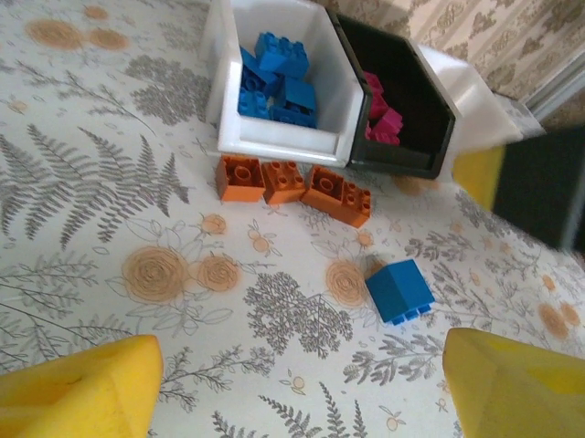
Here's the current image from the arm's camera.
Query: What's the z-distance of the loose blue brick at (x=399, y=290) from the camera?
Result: I'd estimate 0.272 metres.
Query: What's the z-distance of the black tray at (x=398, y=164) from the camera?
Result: I'd estimate 0.360 metres.
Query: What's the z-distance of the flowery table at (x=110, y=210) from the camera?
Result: I'd estimate 0.239 metres.
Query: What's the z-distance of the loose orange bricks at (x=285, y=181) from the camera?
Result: I'd estimate 0.292 metres.
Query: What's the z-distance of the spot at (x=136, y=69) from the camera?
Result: I'd estimate 0.321 metres.
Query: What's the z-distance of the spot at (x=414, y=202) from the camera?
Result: I'd estimate 0.393 metres.
